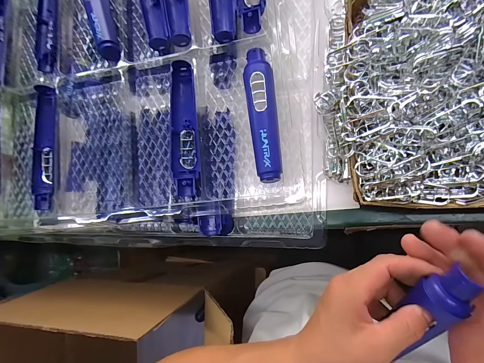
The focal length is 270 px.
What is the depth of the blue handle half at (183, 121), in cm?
35.6
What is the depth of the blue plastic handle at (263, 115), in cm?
34.0
